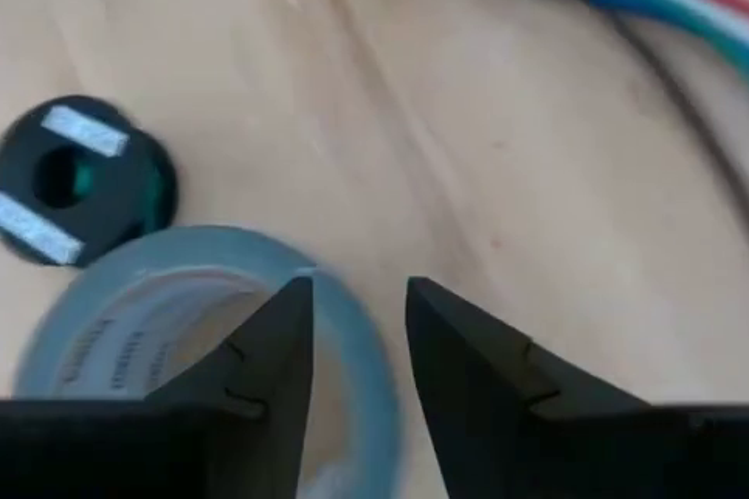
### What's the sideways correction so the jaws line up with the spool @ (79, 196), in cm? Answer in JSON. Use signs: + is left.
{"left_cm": 10}

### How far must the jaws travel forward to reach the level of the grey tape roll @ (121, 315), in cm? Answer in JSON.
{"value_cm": 3}

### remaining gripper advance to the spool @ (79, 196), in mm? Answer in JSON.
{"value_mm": 86}

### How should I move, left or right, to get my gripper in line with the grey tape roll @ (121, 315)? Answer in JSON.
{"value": "left"}

